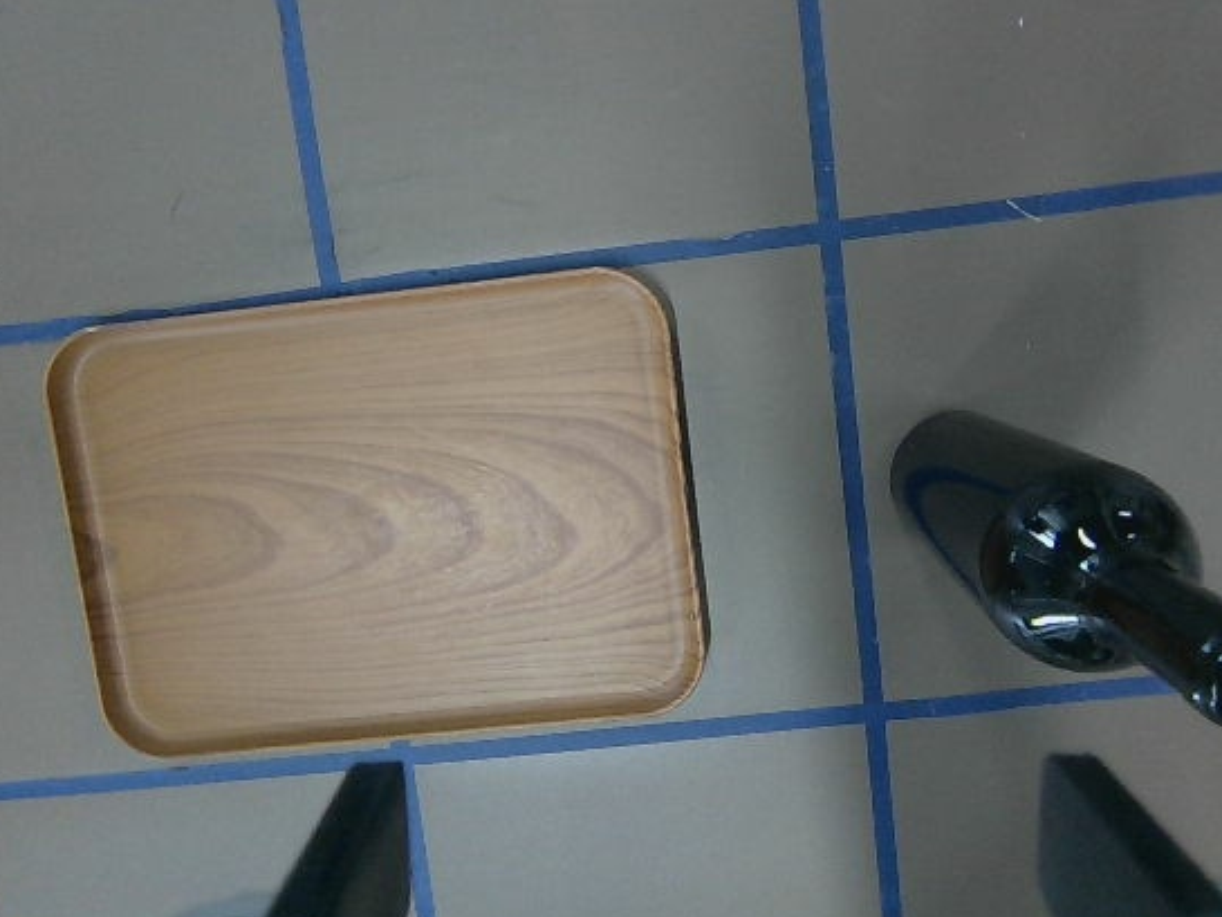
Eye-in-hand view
Okay, the bottle seen at <1075, 554> versus the tray: which one's closer to the camera? Format: JSON
=> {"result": "bottle"}
Please work out how wide the tray is. Answer in inches. Format: JSON
=> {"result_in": 12.3}
